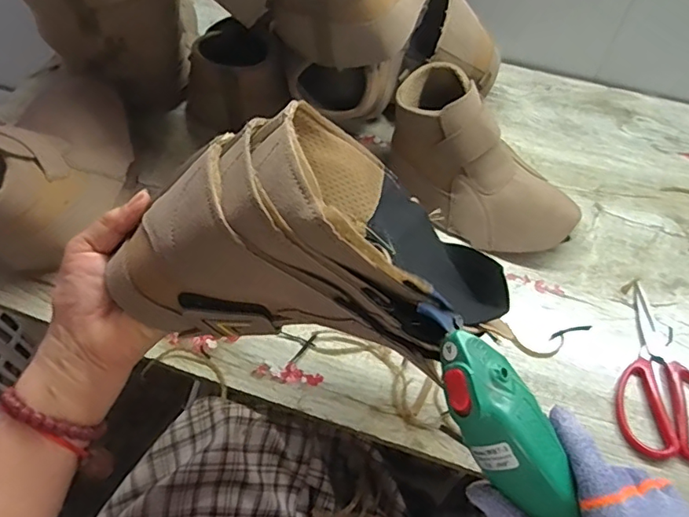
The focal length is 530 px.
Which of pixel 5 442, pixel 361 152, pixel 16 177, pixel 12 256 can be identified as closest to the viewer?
pixel 5 442

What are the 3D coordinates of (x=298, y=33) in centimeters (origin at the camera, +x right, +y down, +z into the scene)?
(-4.9, -23.8, 55.9)

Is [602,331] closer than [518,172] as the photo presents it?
Yes

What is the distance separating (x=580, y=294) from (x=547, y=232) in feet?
0.258

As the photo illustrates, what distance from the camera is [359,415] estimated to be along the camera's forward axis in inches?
19.47

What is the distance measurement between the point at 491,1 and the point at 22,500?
32.41 inches

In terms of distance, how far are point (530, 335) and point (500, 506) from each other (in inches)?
11.28

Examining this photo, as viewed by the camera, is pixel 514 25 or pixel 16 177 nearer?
pixel 16 177

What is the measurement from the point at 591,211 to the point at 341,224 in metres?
0.491

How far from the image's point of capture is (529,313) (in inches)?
22.21

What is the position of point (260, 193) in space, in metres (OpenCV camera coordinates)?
(-0.043, -0.034, 0.275)

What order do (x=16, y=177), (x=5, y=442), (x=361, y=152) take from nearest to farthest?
(x=5, y=442)
(x=361, y=152)
(x=16, y=177)

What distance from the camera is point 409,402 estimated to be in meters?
0.501

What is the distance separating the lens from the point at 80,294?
1.096ft

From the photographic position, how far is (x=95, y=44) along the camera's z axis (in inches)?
22.17

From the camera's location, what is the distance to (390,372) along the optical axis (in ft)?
1.704

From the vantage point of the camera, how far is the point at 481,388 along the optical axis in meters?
0.279

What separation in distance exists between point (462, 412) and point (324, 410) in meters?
0.241

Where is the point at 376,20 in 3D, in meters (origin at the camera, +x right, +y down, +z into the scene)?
(0.032, -0.236, 0.521)

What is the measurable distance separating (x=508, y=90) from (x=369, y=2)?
348 mm

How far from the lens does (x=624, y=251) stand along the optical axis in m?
0.612

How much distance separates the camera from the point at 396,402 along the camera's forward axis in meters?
0.503
